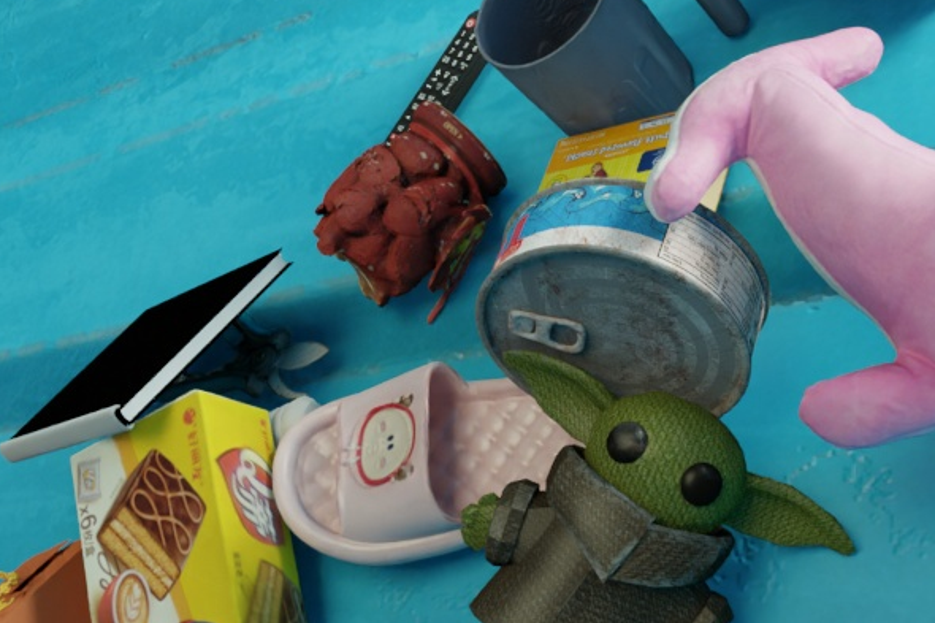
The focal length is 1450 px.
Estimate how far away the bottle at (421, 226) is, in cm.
85.8
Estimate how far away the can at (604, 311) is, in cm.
67.7
